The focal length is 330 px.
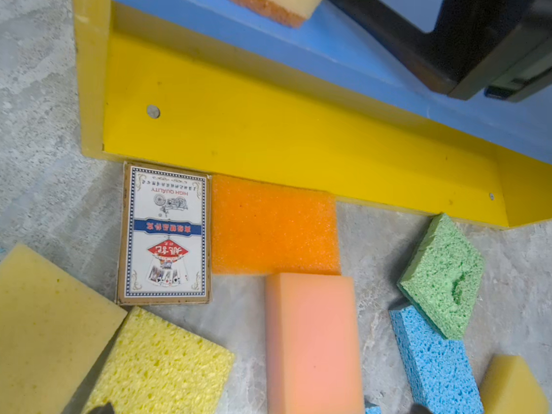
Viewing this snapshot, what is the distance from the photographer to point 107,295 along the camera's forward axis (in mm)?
202

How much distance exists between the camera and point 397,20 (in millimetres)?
147

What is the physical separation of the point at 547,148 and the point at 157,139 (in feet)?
0.89

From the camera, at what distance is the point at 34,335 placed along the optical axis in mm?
163

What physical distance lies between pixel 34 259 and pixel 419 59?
0.701ft

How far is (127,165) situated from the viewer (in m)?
0.21

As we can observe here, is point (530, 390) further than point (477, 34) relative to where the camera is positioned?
Yes

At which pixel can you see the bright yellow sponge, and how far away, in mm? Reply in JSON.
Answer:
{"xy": [163, 380], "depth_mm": 192}

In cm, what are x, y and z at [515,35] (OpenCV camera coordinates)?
(7.0, -4.6, 10.4)

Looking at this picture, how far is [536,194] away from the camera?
426 mm

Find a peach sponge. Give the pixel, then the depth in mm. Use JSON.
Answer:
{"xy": [313, 345], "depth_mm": 237}

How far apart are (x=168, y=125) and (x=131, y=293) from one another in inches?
4.62

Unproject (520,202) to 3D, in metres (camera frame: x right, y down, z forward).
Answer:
(0.314, -0.003, 0.441)

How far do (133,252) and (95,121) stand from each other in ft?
0.25

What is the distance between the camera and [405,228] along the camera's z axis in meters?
0.36

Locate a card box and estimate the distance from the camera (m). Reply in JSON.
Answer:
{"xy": [165, 234], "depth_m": 0.214}

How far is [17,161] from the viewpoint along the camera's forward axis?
0.20 metres

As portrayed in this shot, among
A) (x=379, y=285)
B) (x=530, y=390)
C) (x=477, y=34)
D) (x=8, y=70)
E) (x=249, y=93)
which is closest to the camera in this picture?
(x=477, y=34)

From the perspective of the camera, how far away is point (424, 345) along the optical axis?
1.025 ft

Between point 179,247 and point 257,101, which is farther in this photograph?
point 257,101
